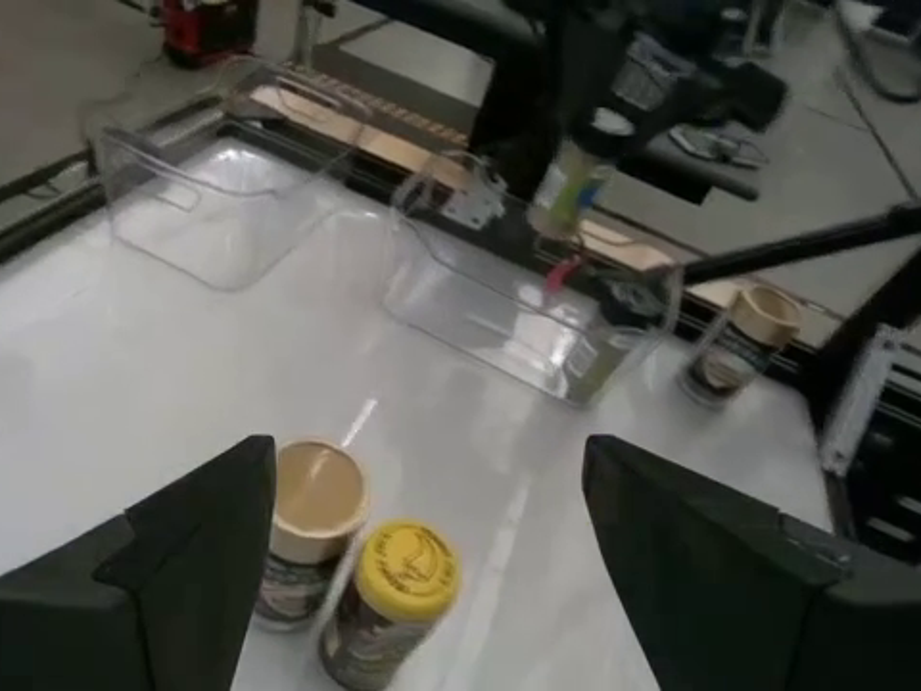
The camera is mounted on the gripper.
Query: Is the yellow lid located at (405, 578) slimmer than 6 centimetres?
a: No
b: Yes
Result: b
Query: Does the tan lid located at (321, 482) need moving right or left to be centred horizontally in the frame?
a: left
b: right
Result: b
